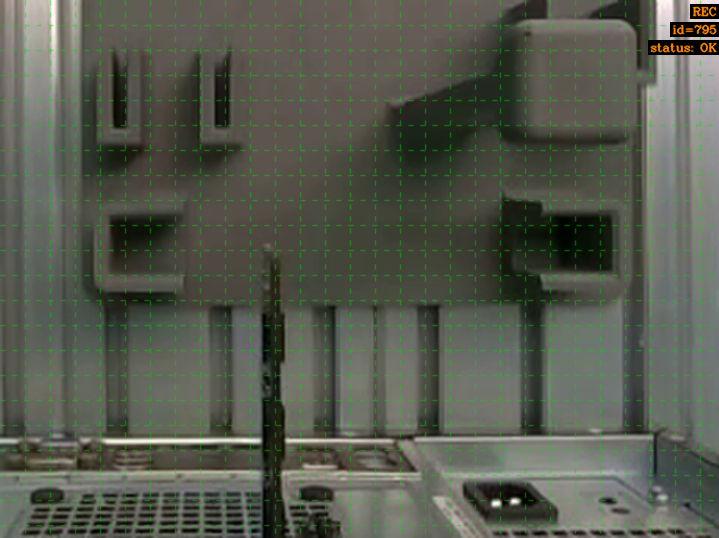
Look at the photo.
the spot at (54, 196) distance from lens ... 34.7 cm
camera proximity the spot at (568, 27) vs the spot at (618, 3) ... the spot at (568, 27)
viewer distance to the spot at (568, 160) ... 37.5 cm
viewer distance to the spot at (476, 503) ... 34.1 cm
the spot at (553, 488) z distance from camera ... 36.1 cm
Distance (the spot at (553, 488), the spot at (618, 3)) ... 17.4 cm
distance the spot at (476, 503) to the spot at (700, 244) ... 13.6 cm
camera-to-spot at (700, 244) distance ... 38.9 cm
